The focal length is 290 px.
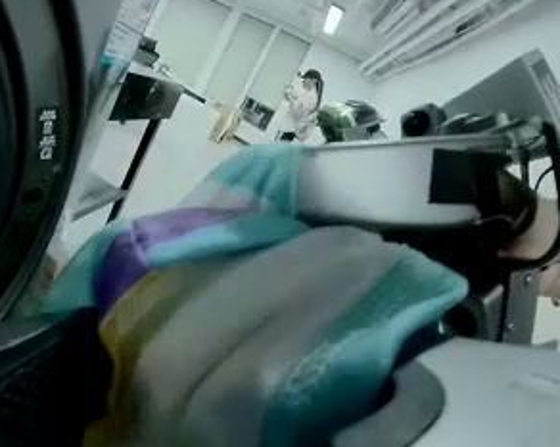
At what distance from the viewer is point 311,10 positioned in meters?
3.981

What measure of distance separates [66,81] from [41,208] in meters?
0.135

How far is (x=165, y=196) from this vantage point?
209.2 centimetres

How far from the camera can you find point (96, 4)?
13.4 centimetres

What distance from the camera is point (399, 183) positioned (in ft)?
0.289

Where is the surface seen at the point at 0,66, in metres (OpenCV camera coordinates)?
(-0.166, -0.092, 0.105)

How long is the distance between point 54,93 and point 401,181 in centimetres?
23.1

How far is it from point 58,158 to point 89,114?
0.051 m

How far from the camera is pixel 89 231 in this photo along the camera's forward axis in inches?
48.12

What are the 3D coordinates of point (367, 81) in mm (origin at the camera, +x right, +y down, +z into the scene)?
(1623, -2400, 4752)

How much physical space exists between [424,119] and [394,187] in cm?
9.9

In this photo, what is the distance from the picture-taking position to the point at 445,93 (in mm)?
2652

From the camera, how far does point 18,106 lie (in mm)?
136

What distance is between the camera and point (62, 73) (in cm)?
15.2

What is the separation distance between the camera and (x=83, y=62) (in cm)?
15.7

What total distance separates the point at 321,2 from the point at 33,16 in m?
4.759

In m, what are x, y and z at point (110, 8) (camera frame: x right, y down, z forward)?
(-0.117, -0.156, 0.148)
